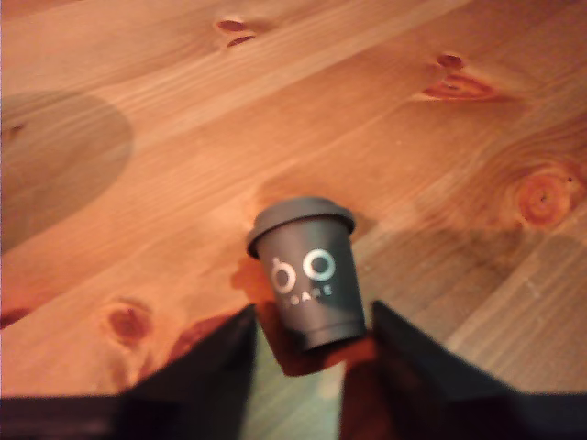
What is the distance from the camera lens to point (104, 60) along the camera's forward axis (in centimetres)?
22.0

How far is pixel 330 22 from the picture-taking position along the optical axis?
0.849 feet

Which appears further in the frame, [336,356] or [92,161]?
[92,161]

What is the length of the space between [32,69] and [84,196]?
97 millimetres

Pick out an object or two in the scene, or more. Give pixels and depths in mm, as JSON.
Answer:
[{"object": "table", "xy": [165, 109], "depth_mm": 198}, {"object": "dark capsule", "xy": [308, 273], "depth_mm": 117}]

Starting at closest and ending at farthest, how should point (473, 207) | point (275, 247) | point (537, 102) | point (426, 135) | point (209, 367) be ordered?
point (209, 367), point (275, 247), point (473, 207), point (426, 135), point (537, 102)

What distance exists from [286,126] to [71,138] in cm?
9.6

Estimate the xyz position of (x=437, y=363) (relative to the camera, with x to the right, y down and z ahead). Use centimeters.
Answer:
(3.0, 2.9, 8.7)

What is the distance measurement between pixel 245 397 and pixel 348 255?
49 mm

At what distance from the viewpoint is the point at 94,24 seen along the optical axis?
240 millimetres

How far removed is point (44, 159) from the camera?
6.84 inches

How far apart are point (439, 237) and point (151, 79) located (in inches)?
6.29

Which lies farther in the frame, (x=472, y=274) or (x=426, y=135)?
(x=426, y=135)

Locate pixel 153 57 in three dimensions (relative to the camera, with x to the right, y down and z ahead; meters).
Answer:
(-0.077, -0.090, 0.224)

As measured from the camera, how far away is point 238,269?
0.148 meters

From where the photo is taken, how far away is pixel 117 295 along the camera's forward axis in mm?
139

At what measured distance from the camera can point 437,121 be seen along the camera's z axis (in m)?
0.206

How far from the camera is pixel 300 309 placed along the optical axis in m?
0.116
